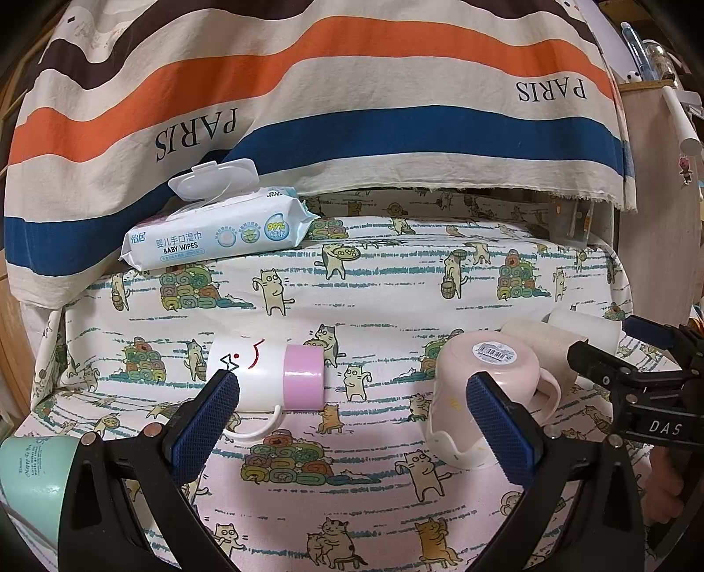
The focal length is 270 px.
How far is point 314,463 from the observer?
190mm

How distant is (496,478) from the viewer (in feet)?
0.51

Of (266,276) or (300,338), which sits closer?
(266,276)

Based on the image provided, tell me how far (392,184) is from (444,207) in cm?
16.0

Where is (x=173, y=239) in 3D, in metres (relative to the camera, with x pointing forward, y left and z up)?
(0.225, 0.176, 0.055)

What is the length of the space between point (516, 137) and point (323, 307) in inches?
14.25

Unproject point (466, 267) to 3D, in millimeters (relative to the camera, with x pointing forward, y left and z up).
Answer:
(293, -135, 31)

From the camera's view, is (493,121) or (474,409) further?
(493,121)

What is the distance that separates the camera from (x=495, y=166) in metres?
0.30

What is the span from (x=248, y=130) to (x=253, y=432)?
13.67 inches

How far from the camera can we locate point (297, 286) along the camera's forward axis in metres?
0.27

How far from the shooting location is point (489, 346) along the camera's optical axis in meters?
0.18

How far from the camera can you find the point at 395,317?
295mm

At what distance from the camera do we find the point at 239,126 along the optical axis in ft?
0.92

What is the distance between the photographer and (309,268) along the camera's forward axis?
10.64 inches

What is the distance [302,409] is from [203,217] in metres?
0.21

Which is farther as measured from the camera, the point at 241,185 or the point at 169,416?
the point at 241,185
